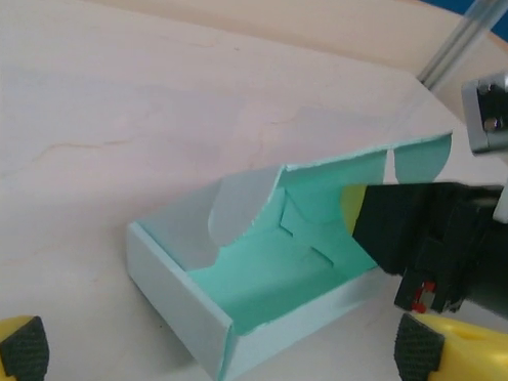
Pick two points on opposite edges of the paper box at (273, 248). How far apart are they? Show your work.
Real size: about 19.8 cm
Opposite edges: (159, 313), (449, 150)
Size in the image = sqrt((449 - 159)^2 + (313 - 150)^2) = 333 px
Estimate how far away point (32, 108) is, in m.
0.354
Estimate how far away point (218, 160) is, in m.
0.395
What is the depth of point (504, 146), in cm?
20.1
